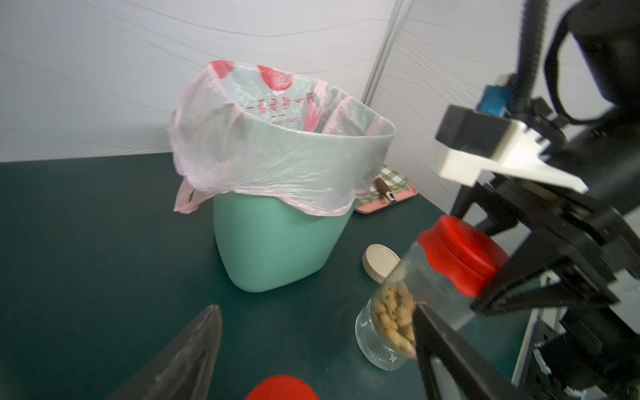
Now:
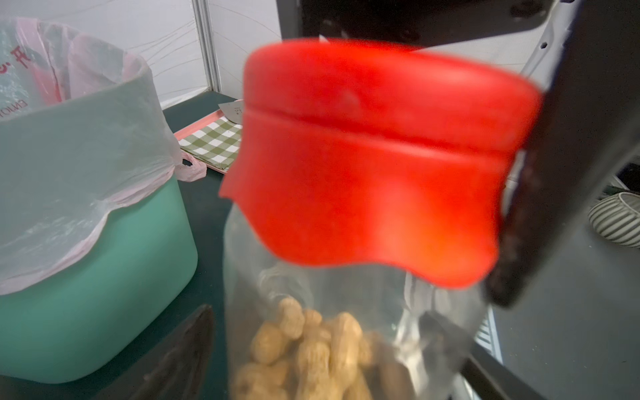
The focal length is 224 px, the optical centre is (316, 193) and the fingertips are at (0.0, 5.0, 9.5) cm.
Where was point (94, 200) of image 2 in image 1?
[351, 188]
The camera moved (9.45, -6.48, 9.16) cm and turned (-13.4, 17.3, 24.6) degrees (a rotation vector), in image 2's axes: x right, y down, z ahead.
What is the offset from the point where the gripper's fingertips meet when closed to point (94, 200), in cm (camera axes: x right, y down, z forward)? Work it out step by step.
In image 1: (351, 188)
Lens distortion: small
With the camera's turn undone = (351, 188) rotated by (13.4, -17.3, -24.6) degrees = (268, 135)
Parallax in x = 268 - 94 = 174 px
Pixels from centre = 268 - 316 = -48 px
Depth = (focal length * move right - pixels from centre * move ahead) / parallax = (224 * 9.45 - (-48) * 9.16) / 174 = (2116.8 - (-439.68)) / 174 = 2556.48 / 174 = 14.7 cm
Right of the camera = (x - centre x) * depth / focal length = (94 - 316) * 14.7 / 224 = -14.6 cm
Down from the camera = (y - centre y) * depth / focal length = (200 - 193) * 14.7 / 224 = 0.5 cm
From the fingertips = (right, down, depth) - fingertips = (-14.6, 0.5, 14.7) - (0.0, 5.0, 9.5) = (-14.6, -4.5, 5.2) cm
Would closing now pinch that exact spot? no
